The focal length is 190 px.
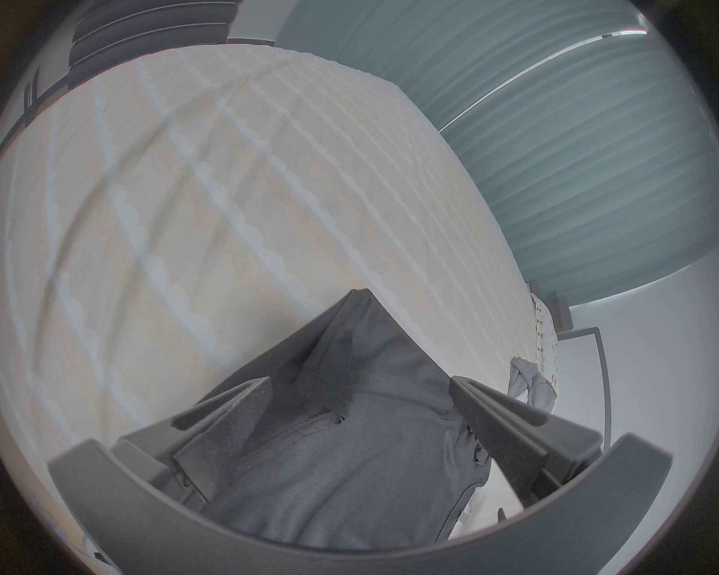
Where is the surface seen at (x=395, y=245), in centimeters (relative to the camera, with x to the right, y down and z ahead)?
(5.0, -5.6, 25.5)

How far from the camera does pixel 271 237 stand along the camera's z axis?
0.158 meters

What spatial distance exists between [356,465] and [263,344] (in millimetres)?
139

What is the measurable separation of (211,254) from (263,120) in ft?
0.635

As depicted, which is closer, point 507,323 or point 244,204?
point 244,204

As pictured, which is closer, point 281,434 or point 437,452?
point 281,434

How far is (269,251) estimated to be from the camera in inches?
6.06

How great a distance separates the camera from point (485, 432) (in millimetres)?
57

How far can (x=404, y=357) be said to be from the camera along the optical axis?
20.4 cm

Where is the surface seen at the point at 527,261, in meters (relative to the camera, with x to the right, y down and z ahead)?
(1.251, -0.193, 1.150)

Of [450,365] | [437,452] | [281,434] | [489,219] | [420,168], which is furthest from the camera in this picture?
[489,219]

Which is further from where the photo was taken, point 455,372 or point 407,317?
point 455,372

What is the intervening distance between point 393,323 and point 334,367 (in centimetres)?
8.2

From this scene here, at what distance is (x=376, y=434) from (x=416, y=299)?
16.8 centimetres

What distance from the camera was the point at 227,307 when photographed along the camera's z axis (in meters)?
0.124

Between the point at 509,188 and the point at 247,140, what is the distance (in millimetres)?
1403

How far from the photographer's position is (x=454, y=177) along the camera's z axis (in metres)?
0.582

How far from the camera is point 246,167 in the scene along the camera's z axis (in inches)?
6.17

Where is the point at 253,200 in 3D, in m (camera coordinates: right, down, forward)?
(-0.096, -0.079, 0.155)

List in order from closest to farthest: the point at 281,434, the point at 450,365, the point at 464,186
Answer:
the point at 281,434
the point at 450,365
the point at 464,186

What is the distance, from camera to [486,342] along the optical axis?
36.7 cm

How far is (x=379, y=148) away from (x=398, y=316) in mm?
308

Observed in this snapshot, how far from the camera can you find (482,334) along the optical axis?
0.359 meters
